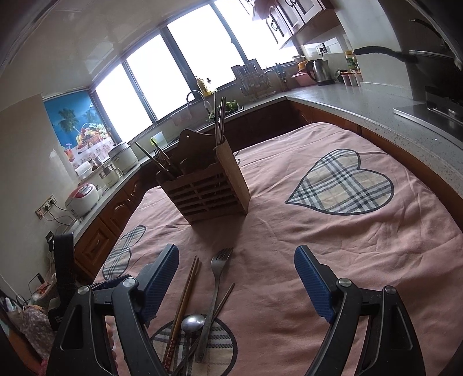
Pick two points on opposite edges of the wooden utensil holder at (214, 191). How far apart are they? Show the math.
Real span ≈ 15.7 cm
Edge pixels: (171, 201), (240, 170)
Span in the image = √((240 - 171)² + (201 - 170)²) = 76 px
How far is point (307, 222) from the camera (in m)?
0.254
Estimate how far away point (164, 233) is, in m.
0.406
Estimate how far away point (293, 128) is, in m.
1.272
